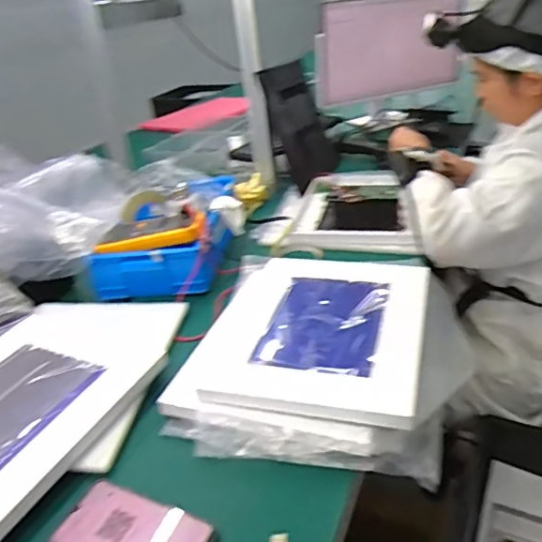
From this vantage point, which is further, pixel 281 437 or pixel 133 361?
pixel 133 361

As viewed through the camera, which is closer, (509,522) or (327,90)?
(509,522)

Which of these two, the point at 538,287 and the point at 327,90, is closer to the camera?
the point at 538,287

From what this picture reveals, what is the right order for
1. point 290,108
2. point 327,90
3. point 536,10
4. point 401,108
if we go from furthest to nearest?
point 401,108
point 327,90
point 290,108
point 536,10

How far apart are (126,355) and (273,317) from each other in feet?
0.657

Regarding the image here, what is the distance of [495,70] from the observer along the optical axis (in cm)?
84.6

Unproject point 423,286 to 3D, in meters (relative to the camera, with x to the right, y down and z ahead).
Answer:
(0.218, 0.019, 0.742)

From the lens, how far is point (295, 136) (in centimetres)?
122.8

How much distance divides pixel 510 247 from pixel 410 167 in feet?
0.701

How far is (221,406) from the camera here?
624mm

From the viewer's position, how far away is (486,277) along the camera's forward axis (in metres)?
0.922

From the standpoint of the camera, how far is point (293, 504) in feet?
1.800

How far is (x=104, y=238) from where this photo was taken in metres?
0.879

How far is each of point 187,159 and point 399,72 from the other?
711 mm

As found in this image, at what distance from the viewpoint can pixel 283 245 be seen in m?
0.985

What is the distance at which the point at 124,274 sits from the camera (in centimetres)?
88.6

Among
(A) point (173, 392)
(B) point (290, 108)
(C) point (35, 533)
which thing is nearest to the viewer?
(C) point (35, 533)

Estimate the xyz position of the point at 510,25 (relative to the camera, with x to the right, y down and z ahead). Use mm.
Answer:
(386, -394, 780)

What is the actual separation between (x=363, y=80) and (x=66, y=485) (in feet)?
4.278

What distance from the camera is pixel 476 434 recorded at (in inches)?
38.65

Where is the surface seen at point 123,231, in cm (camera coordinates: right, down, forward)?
(-24.7, -7.2, 89.9)

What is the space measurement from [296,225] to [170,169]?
12.84 inches

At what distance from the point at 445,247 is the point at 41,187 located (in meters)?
0.815
